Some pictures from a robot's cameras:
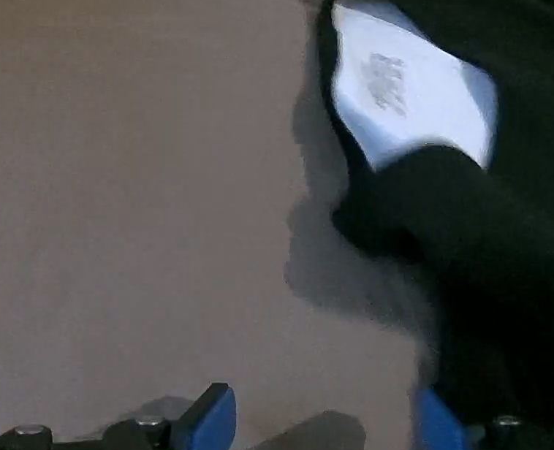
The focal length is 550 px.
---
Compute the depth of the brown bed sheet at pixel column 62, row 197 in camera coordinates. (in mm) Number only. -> 207
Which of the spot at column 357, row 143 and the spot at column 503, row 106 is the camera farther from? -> spot at column 503, row 106
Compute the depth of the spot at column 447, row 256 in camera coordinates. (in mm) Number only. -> 195
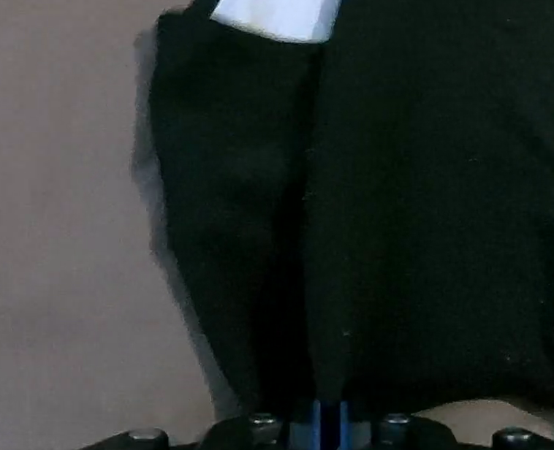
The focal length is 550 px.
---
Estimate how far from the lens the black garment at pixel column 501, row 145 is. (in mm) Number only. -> 238
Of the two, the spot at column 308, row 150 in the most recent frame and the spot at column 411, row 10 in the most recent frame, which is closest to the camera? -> spot at column 308, row 150 in the most recent frame
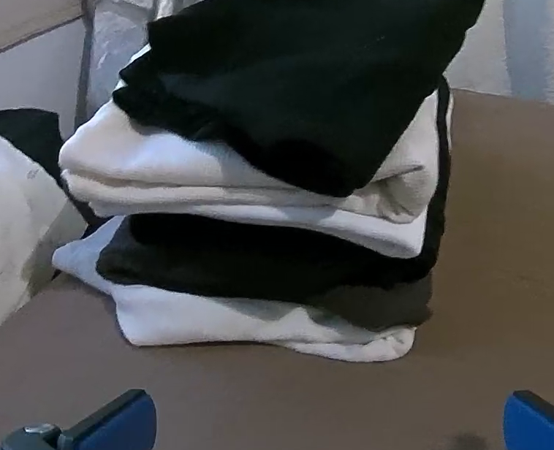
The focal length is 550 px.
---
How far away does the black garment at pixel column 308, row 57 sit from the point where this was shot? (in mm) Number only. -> 380
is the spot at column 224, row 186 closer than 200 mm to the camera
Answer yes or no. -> No.
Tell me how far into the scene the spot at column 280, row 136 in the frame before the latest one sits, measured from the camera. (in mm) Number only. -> 204
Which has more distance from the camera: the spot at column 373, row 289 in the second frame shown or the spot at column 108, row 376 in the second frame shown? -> spot at column 373, row 289 in the second frame shown
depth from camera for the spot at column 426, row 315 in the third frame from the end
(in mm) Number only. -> 206
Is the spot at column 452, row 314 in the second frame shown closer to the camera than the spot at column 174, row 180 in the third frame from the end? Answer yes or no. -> Yes.
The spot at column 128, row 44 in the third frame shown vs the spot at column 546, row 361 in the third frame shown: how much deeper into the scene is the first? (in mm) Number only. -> 578
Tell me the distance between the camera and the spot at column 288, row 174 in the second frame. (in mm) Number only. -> 194
